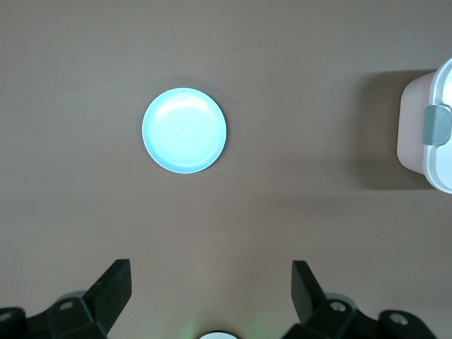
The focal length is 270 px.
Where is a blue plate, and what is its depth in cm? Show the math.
Position in the image: (184, 123)
Endpoints: (178, 172), (190, 88)
Span in the image = √((190 − 178)² + (172 − 88)²) = 85 px
True span ≈ 18.8 cm
Distance = focal length × true span ÷ span in the image = 270 × 18.8 ÷ 85 = 59.7 cm
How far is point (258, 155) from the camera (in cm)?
62.0
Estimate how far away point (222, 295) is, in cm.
68.5
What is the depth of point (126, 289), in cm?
14.5
